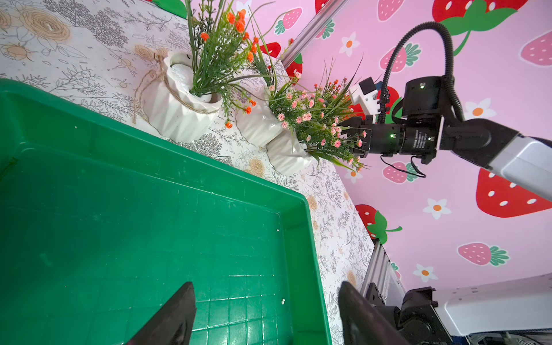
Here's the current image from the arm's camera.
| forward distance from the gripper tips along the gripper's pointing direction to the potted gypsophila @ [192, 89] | 8 in. |
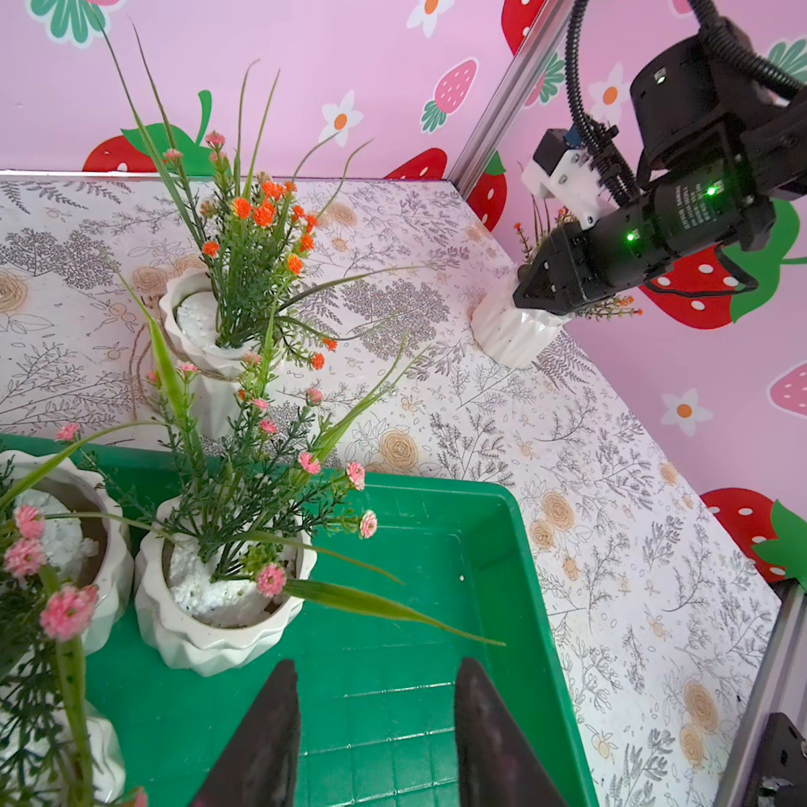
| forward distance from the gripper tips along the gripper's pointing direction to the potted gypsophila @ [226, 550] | 4 in. |
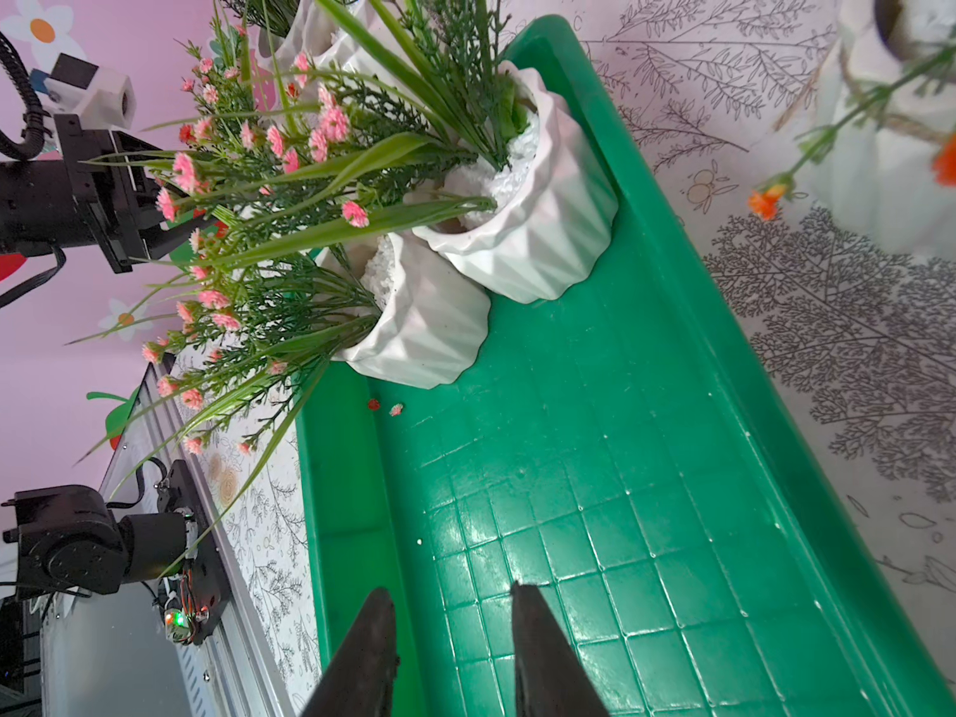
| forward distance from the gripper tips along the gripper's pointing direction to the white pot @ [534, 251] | 6 in. |
